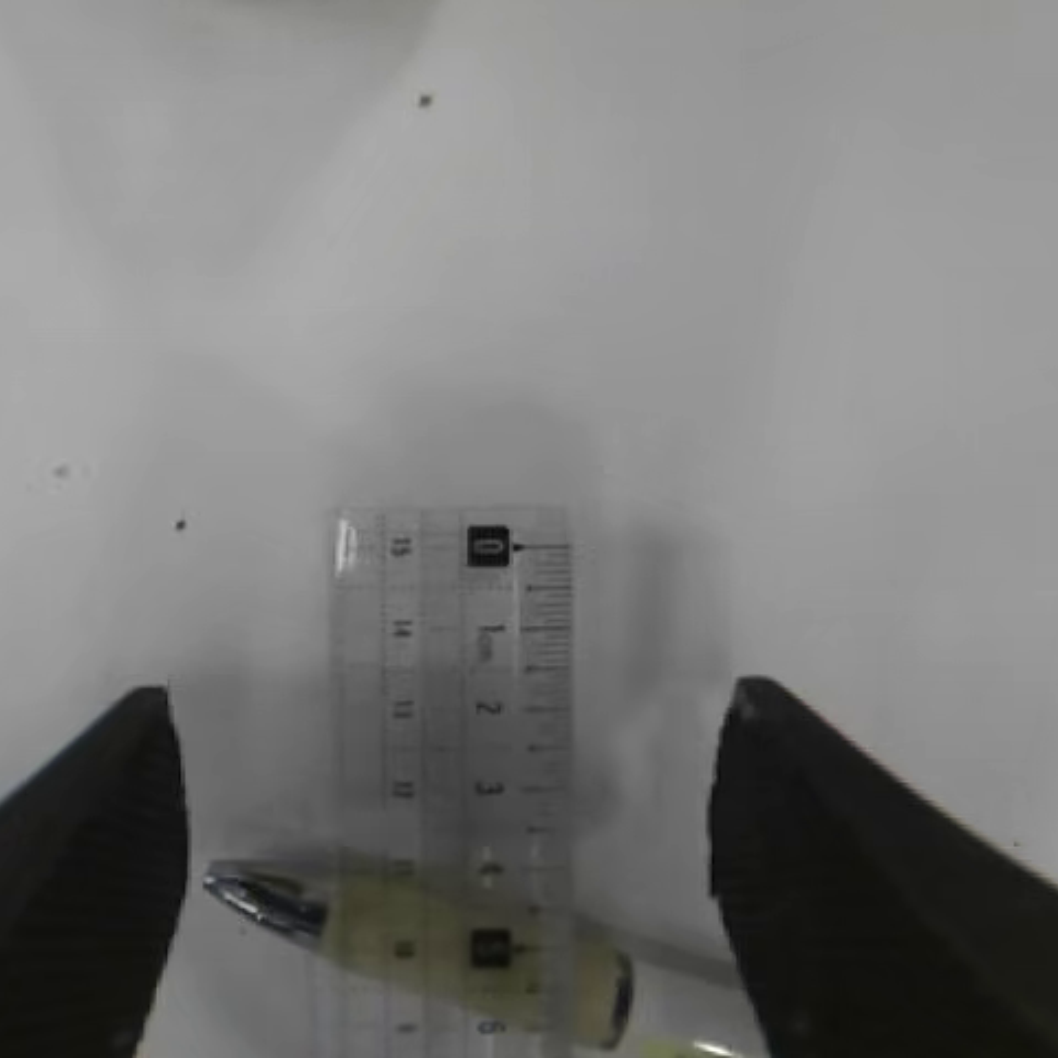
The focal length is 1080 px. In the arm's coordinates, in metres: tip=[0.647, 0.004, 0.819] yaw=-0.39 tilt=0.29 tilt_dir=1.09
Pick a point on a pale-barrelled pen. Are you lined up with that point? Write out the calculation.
Pale-barrelled pen: at (428, 948)
Spot straight below the gripper: (436, 654)
Error right in the picture ~ -0.001 m
Error up in the picture ~ -0.035 m
Picture right, in the arm's axes = (cos(yaw), sin(yaw)) = (cos(-0.39), sin(-0.39)) = (0.925, -0.380)
Picture up, in the arm's axes = (-sin(yaw), cos(yaw)) = (0.380, 0.925)
Move = error right * picture right + error up * picture up = -0.001 * (0.925, -0.380) + (-0.035) * (0.380, 0.925) = (-0.014, -0.032) m
Goal = tip + move = (0.647, 0.004) + (-0.014, -0.032) = (0.633, -0.028) m
Length of the move = sqrt((-0.014)**2 + (-0.032)**2) = 0.035 m
Lined up (within 0.02 m)? 0.035 >= 0.02, so no
